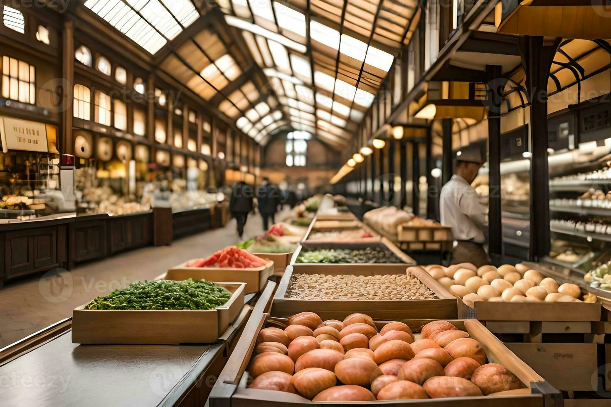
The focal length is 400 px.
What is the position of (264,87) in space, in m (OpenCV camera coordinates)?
(-1.93, -5.43, 18.84)

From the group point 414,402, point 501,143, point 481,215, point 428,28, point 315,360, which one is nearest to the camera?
point 414,402

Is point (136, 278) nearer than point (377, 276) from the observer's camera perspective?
No

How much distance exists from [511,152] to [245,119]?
1879 cm

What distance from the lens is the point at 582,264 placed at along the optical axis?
4.18 m

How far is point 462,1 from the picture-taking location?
3.11 m

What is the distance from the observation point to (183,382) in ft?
4.97

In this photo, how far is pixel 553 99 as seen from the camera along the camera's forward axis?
4.26 m

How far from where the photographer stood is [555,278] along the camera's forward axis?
2504mm

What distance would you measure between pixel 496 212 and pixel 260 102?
1866 centimetres

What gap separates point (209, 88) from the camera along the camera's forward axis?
1543cm

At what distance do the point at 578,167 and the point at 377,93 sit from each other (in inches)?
198

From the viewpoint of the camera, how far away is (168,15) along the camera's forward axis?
10055mm

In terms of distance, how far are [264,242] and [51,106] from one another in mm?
2701

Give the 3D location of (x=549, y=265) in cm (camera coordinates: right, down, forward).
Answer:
(173, 44, 287)

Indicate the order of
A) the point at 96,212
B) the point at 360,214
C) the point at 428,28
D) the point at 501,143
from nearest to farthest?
1. the point at 428,28
2. the point at 501,143
3. the point at 96,212
4. the point at 360,214

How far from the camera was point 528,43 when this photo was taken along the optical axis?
304 centimetres

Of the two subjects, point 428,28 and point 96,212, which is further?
point 96,212

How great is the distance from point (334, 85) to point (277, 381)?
394 inches

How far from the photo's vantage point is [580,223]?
4.43 metres

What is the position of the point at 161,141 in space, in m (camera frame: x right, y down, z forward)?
(-4.27, -1.83, 11.99)

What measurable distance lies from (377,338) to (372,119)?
10.0 meters

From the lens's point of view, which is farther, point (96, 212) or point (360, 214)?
point (360, 214)
